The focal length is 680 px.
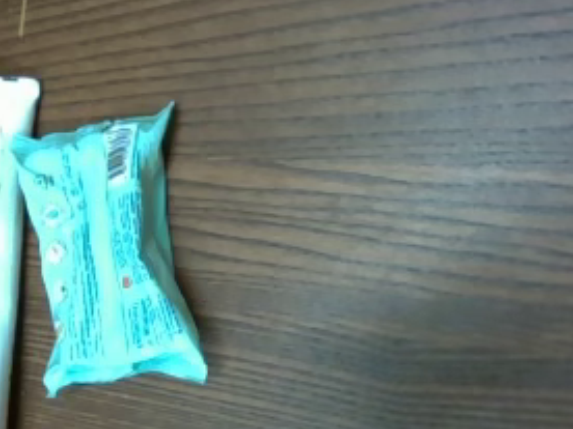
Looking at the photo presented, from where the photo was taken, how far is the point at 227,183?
0.31 metres

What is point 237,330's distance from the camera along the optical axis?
0.31 m

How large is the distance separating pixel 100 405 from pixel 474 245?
0.628ft

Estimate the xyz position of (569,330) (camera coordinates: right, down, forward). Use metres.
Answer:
(0.110, 0.046, 0.277)

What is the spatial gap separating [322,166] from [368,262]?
46 millimetres

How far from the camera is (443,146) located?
0.959 feet

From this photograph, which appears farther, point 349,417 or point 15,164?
point 15,164

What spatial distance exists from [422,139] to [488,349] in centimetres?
9.1

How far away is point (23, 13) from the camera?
0.34 metres

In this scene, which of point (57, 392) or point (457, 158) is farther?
point (57, 392)

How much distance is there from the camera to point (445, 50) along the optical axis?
29.4 centimetres

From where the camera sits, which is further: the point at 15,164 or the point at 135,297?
the point at 15,164

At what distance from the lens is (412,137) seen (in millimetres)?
295

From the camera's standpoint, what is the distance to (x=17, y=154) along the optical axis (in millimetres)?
320

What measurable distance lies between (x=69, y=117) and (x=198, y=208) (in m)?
0.09

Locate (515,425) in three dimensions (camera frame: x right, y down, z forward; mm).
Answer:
(92, 86, 279)

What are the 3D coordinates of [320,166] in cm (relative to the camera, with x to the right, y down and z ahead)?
(1.4, -2.0, 30.4)

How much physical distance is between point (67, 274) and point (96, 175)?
5.0 cm

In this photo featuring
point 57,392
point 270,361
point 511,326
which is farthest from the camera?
point 57,392

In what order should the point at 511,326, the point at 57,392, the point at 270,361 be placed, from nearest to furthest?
the point at 511,326 < the point at 270,361 < the point at 57,392

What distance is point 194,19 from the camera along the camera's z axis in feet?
1.05

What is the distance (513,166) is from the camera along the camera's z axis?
11.24 inches

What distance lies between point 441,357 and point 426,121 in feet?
0.33
